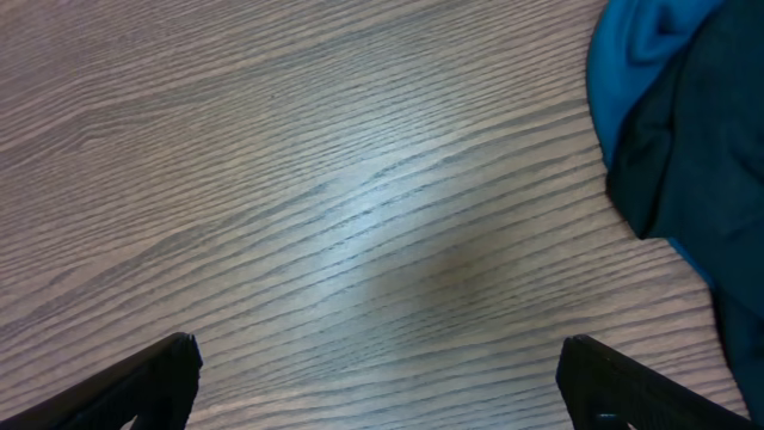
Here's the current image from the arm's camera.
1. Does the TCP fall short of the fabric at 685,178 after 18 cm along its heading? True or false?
False.
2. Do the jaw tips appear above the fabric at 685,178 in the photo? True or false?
False.
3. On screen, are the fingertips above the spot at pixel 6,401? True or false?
True.
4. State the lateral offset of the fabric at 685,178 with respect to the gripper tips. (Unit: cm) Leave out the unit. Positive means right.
16.7
